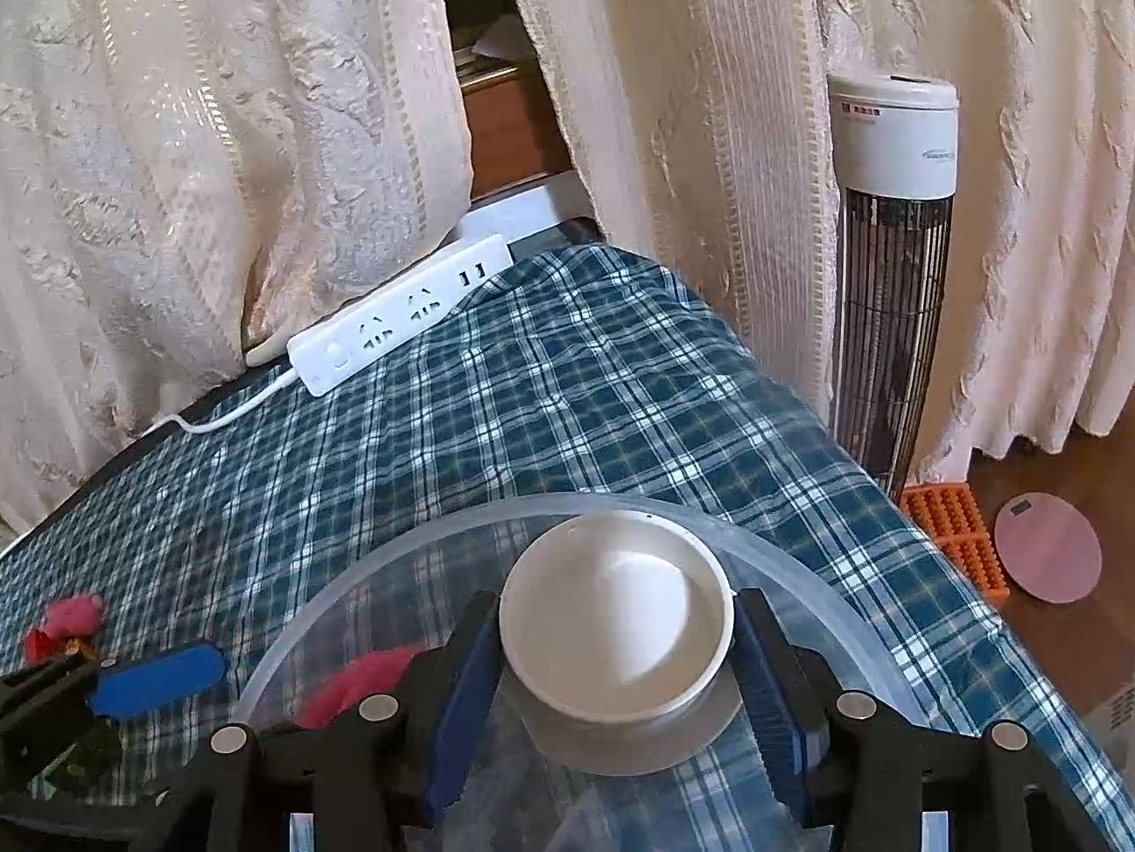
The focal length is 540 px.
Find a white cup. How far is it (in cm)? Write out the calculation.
Location: (614, 617)
Endpoints: (503, 651), (733, 635)
Apparent size = √((733 − 503)² + (651 − 635)²) = 231 px
Physical size ≈ 4.7 cm
Distance = focal length × physical size / apparent size = 540 × 4.7 / 231 = 11.0 cm
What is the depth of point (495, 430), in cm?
27.6
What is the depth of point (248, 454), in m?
0.332
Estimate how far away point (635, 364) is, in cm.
28.4
